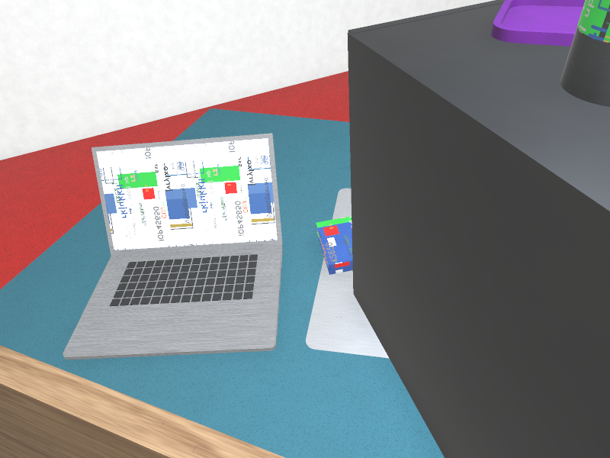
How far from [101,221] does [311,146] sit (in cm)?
56.3

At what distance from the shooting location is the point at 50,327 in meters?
0.759

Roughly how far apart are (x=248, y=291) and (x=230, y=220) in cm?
16.1

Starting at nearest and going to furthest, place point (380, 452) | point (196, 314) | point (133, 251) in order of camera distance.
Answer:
point (380, 452)
point (196, 314)
point (133, 251)

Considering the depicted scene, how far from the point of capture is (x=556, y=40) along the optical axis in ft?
1.243

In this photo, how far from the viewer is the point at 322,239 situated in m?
0.828

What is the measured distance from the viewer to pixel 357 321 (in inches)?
27.86

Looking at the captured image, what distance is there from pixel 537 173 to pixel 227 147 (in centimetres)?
64.2

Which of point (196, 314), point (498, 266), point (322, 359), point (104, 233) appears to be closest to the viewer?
point (498, 266)

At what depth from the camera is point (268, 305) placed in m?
0.735

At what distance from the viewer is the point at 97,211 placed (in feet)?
3.329

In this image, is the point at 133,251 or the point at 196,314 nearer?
the point at 196,314

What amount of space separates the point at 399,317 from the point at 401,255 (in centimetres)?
10.9

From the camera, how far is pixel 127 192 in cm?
84.1

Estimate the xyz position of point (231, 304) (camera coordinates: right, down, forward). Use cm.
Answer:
(-13.0, 13.4, 74.4)

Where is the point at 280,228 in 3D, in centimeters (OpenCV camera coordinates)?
(-5.0, -0.1, 84.3)

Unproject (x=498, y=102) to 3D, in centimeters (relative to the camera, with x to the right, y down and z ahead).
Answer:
(14.2, -9.3, 31.0)

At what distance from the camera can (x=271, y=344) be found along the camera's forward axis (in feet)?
2.216

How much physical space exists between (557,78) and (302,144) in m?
0.864

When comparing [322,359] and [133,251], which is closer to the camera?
[322,359]

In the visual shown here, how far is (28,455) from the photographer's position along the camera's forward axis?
49.1 centimetres

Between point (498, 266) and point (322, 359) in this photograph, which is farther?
point (322, 359)

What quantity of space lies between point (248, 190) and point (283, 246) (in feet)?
0.441
